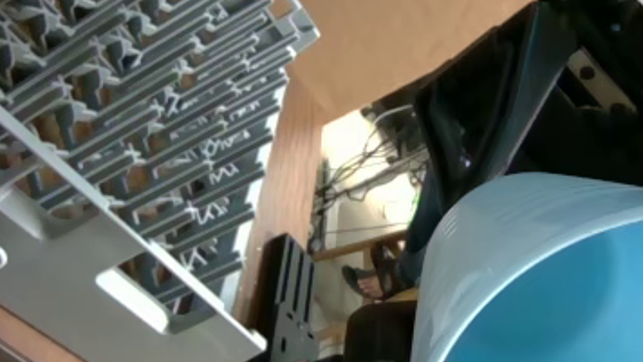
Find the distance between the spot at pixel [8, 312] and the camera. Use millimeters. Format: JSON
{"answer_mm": 372}
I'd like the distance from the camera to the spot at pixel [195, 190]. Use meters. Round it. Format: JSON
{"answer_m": 0.57}
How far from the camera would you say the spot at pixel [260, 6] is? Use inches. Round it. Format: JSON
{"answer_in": 28}
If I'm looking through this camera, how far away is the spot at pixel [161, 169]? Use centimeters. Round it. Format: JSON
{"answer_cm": 52}
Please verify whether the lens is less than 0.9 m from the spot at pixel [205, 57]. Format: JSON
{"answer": true}
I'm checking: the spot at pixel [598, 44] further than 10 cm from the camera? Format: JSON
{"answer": true}
